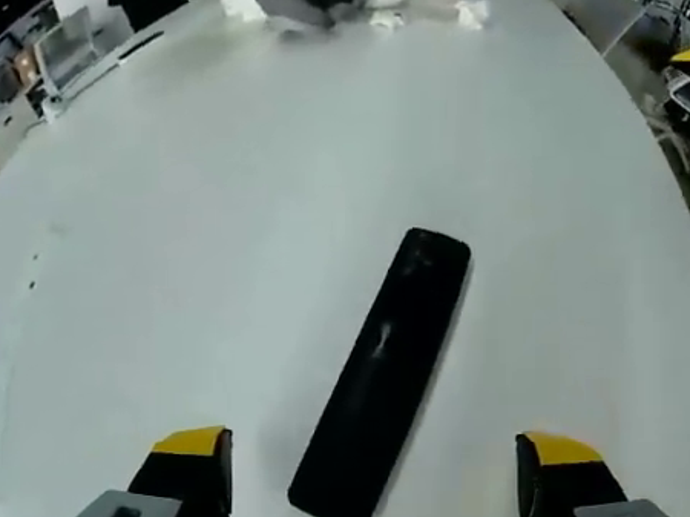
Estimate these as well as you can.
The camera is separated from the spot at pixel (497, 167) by 21.0 cm.
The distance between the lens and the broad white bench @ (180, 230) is 20.5 cm.
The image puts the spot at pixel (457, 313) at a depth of 15.9 cm.
